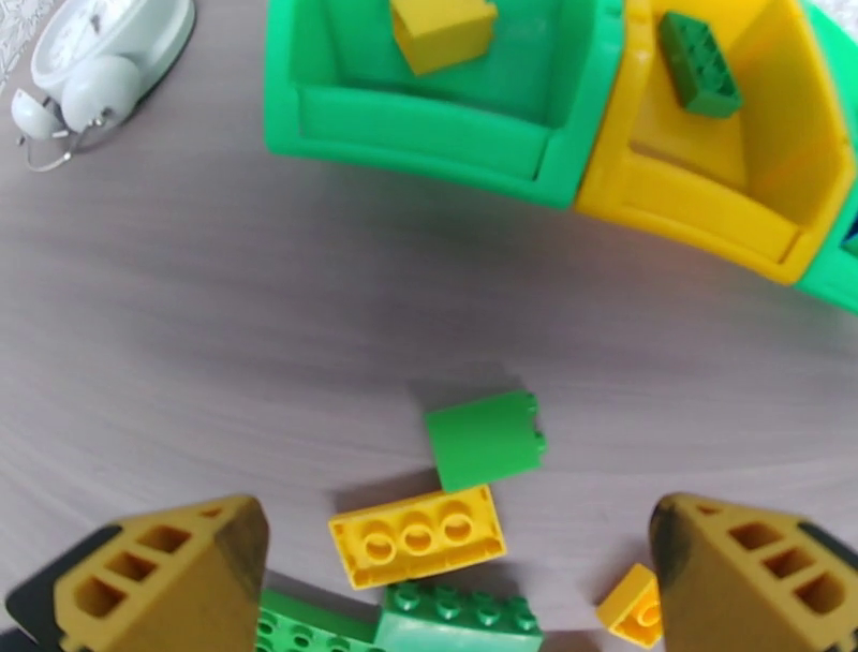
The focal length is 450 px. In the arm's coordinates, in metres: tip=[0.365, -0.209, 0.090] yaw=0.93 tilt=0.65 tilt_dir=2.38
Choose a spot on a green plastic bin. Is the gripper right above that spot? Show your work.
Green plastic bin: at (504, 120)
Going straight down, the gripper lands at: (437, 472)
Error right in the picture ≈ 0.020 m
Error up in the picture ≈ 0.121 m
Picture right, in the arm's axes = (cos(yaw), sin(yaw)) = (cos(0.93), sin(0.93)) = (0.598, 0.802)
Picture up, in the arm's axes = (-sin(yaw), cos(yaw)) = (-0.802, 0.598)
Move = error right × picture right + error up × picture up = 0.020 × (0.598, 0.802) + 0.121 × (-0.802, 0.598) = (-0.085, 0.088) m
Goal = tip + move = (0.365, -0.209) + (-0.085, 0.088) = (0.280, -0.121) m
Length of the move = √((-0.085)² + 0.088²) = 0.122 m
Lined up (within 0.02 m)? 0.122 ≥ 0.02, so no
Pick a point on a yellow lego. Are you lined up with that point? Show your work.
Yellow lego: at (435, 533)
Going straight down, the gripper lands at: (437, 472)
Error right in the picture ≈ 0.000 m
Error up in the picture ≈ -0.028 m
Picture right, in the arm's axes = (cos(yaw), sin(yaw)) = (cos(0.93), sin(0.93)) = (0.598, 0.802)
Picture up, in the arm's axes = (-sin(yaw), cos(yaw)) = (-0.802, 0.598)
Move = error right × picture right + error up × picture up = 0.000 × (0.598, 0.802) + (-0.028) × (-0.802, 0.598) = (0.022, -0.017) m
Goal = tip + move = (0.365, -0.209) + (0.022, -0.017) = (0.387, -0.226) m
Length of the move = √(0.022² + (-0.017)²) = 0.028 m
Lined up (within 0.02 m)? 0.028 ≥ 0.02, so no
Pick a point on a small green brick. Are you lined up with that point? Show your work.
Small green brick: at (704, 83)
Going straight down, the gripper lands at: (437, 472)
Error right in the picture ≈ 0.137 m
Error up in the picture ≈ 0.179 m
Picture right, in the arm's axes = (cos(yaw), sin(yaw)) = (cos(0.93), sin(0.93)) = (0.598, 0.802)
Picture up, in the arm's axes = (-sin(yaw), cos(yaw)) = (-0.802, 0.598)
Move = error right × picture right + error up × picture up = 0.137 × (0.598, 0.802) + 0.179 × (-0.802, 0.598) = (-0.062, 0.217) m
Goal = tip + move = (0.365, -0.209) + (-0.062, 0.217) = (0.303, 0.008) m
Length of the move = √((-0.062)² + 0.217²) = 0.226 m
Lined up (within 0.02 m)? 0.226 ≥ 0.02, so no
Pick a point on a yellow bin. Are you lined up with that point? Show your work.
Yellow bin: at (752, 187)
Going straight down, the gripper lands at: (437, 472)
Error right in the picture ≈ 0.168 m
Error up in the picture ≈ 0.129 m
Picture right, in the arm's axes = (cos(yaw), sin(yaw)) = (cos(0.93), sin(0.93)) = (0.598, 0.802)
Picture up, in the arm's axes = (-sin(yaw), cos(yaw)) = (-0.802, 0.598)
Move = error right × picture right + error up × picture up = 0.168 × (0.598, 0.802) + 0.129 × (-0.802, 0.598) = (-0.003, 0.212) m
Goal = tip + move = (0.365, -0.209) + (-0.003, 0.212) = (0.362, 0.003) m
Length of the move = √((-0.003)² + 0.212²) = 0.212 m
Lined up (within 0.02 m)? 0.212 ≥ 0.02, so no
